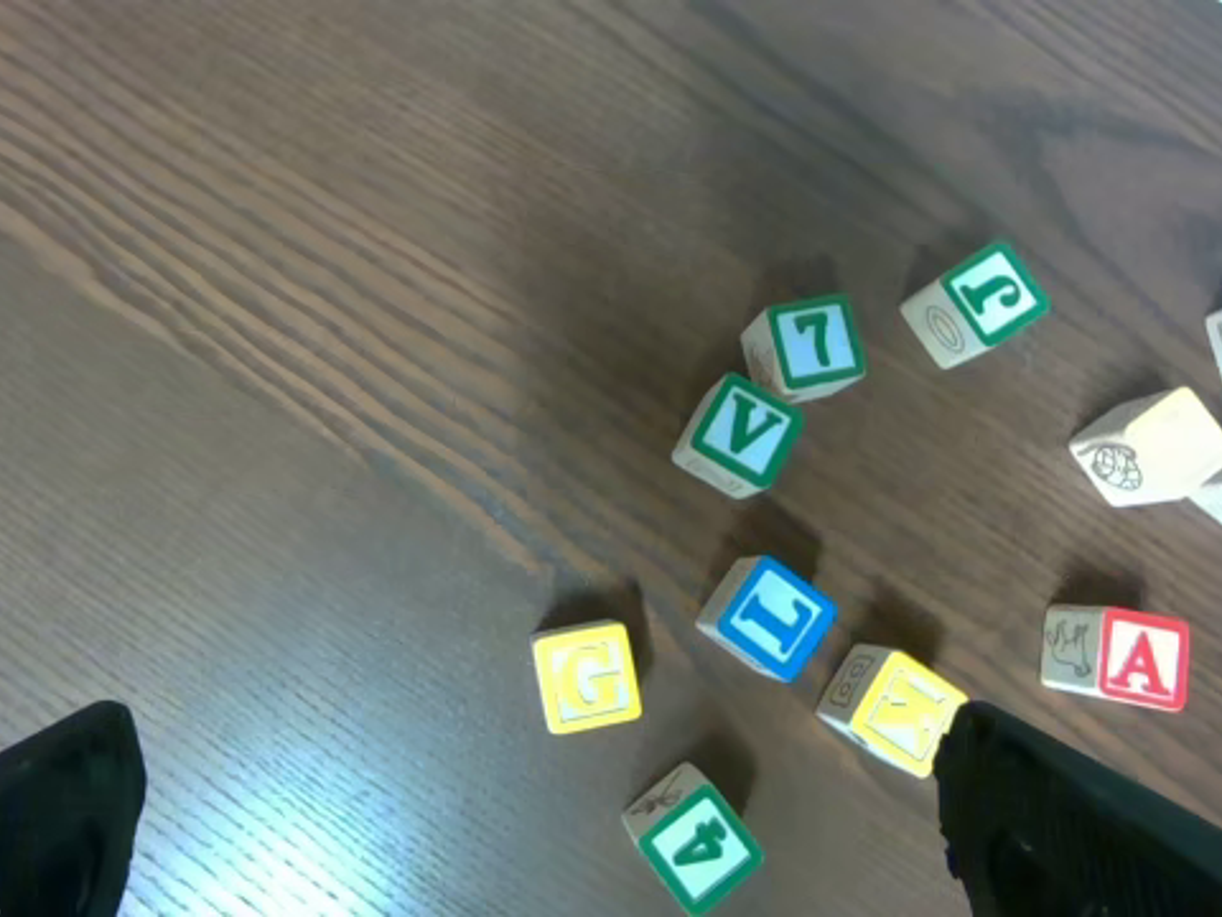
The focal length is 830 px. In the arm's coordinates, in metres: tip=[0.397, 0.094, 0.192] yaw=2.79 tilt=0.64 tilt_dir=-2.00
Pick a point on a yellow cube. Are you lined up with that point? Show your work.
Yellow cube: at (581, 653)
Where the gripper would land if it went straight down: (494, 655)
Offset right in the picture ≈ 0.027 m
Offset up in the picture ≈ 0.002 m
Picture right, in the arm's axes = (cos(yaw), sin(yaw)) = (cos(2.79), sin(2.79)) = (-0.939, 0.344)
Picture up, in the arm's axes = (-sin(yaw), cos(yaw)) = (-0.344, -0.939)
Move = offset right * picture right + offset up * picture up = 0.027 * (-0.939, 0.344) + 0.002 * (-0.344, -0.939) = (-0.026, 0.007) m
Goal = tip + move = (0.397, 0.094) + (-0.026, 0.007) = (0.371, 0.101) m
Distance to move = sqrt((-0.026)^2 + 0.007^2) = 0.027 m
Lined up (within 0.02 m)? 0.027 >= 0.02, so no
